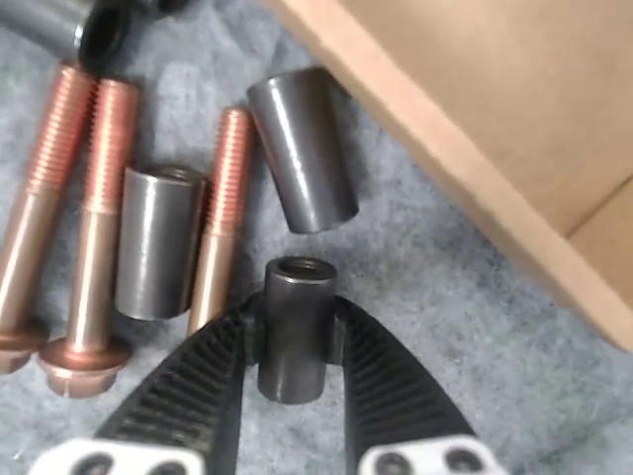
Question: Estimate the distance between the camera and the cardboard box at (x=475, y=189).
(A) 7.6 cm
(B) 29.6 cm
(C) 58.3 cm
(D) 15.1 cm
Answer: (A) 7.6 cm

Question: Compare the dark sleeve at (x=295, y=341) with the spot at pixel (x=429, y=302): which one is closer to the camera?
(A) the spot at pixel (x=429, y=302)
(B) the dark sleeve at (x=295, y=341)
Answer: (B) the dark sleeve at (x=295, y=341)

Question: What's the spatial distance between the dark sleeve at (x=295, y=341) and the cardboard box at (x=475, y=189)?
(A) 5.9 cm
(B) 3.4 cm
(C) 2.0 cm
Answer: (A) 5.9 cm

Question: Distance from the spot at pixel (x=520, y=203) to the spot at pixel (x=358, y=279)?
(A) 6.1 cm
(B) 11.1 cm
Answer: (A) 6.1 cm

